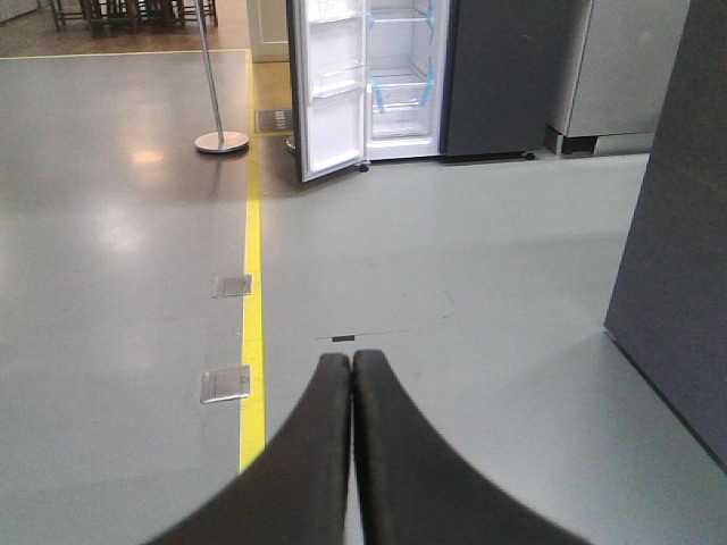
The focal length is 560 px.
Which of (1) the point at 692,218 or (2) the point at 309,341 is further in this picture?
(2) the point at 309,341

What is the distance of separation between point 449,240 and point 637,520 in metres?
1.080

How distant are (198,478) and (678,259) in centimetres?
111.9

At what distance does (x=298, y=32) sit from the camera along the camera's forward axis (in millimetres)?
2024

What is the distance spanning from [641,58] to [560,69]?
33.2cm

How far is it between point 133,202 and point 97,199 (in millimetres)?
166

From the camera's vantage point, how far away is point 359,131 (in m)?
2.436

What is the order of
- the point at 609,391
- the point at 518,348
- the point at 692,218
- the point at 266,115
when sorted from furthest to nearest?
the point at 266,115, the point at 518,348, the point at 609,391, the point at 692,218

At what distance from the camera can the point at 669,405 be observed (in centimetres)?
129.7

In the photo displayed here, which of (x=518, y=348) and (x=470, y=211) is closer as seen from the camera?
(x=518, y=348)

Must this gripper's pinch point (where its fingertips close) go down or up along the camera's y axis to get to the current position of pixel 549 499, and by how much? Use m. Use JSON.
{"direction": "down", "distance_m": 0.454}

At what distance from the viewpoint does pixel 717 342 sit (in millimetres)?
1144

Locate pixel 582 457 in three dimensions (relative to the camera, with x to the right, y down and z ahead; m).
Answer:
(0.484, 0.433, 1.179)

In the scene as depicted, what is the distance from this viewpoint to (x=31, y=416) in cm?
130.3

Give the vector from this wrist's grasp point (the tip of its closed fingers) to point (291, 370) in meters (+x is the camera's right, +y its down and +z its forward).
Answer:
(-0.147, 0.275, 1.293)

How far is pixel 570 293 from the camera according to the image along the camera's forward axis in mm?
1682

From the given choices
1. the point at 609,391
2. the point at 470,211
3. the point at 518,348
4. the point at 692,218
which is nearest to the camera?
the point at 692,218

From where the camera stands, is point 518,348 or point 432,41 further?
point 432,41

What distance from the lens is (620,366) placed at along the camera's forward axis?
1411 mm

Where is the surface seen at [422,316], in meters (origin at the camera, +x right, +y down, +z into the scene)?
(0.205, 0.190, 1.596)

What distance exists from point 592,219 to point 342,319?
3.568 feet

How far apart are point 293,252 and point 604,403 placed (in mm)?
1052

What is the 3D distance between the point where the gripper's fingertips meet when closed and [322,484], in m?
0.051

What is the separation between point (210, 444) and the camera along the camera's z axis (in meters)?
1.220

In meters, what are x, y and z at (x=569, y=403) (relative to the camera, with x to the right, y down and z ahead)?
(0.509, 0.357, 1.308)

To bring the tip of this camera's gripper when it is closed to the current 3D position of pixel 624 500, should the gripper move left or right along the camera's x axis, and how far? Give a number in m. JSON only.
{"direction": "right", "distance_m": 0.530}

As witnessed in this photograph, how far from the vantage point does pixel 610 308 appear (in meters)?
1.502
